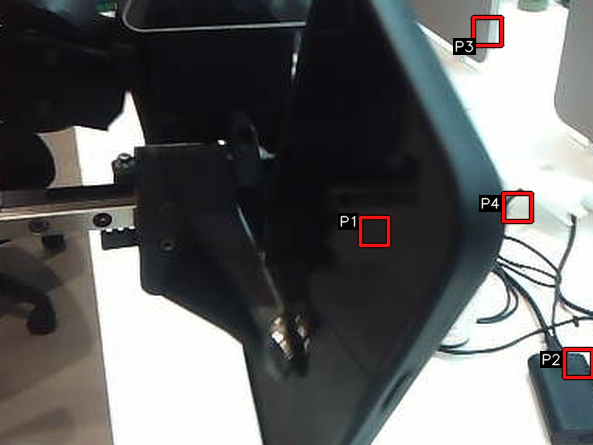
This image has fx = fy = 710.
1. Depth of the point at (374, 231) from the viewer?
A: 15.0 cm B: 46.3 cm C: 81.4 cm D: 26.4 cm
A
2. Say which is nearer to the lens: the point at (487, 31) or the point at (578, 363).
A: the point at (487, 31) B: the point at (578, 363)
B
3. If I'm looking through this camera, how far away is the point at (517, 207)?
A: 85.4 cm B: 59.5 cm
A
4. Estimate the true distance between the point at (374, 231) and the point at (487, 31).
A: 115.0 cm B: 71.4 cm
A
